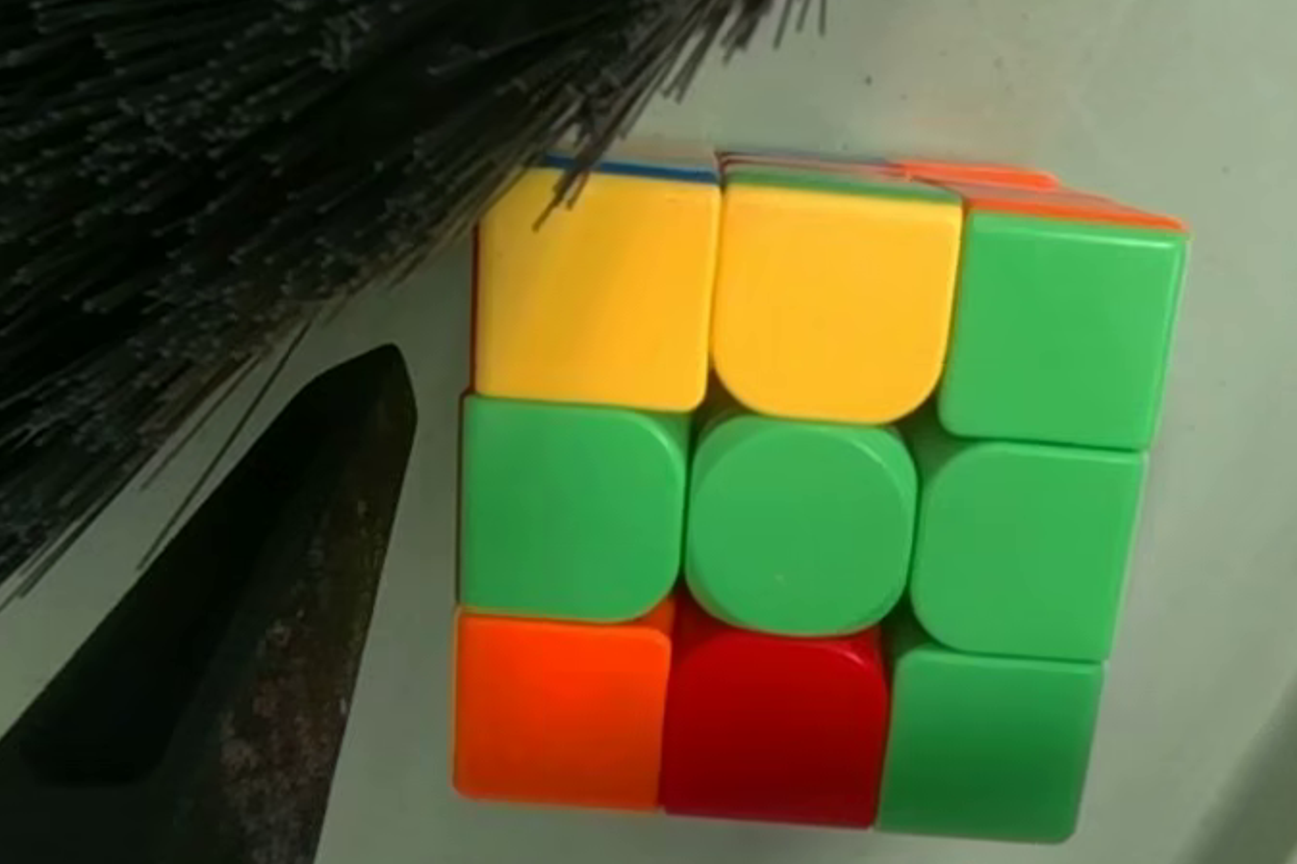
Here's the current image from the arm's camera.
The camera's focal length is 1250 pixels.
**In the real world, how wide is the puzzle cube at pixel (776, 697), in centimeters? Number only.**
1.9

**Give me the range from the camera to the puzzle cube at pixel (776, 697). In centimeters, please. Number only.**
10.5

